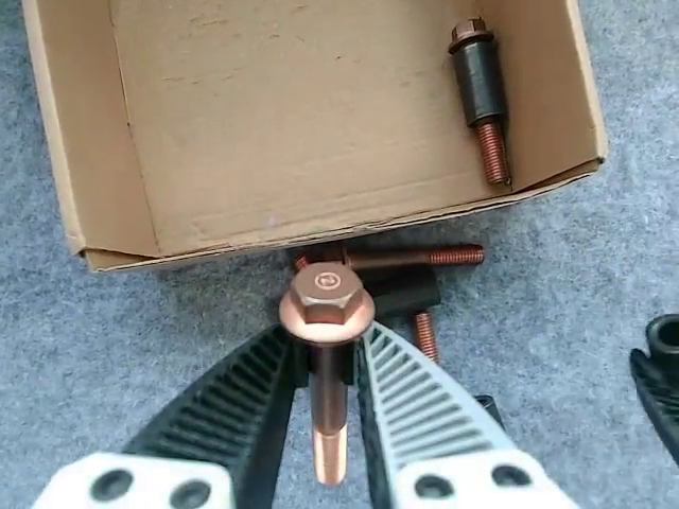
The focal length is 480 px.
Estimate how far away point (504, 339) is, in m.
0.21
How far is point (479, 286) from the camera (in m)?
0.21
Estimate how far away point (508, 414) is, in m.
0.21
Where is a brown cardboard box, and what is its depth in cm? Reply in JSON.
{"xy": [265, 117], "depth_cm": 22.0}
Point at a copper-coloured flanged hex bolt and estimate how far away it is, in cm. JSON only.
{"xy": [327, 308], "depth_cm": 10.7}
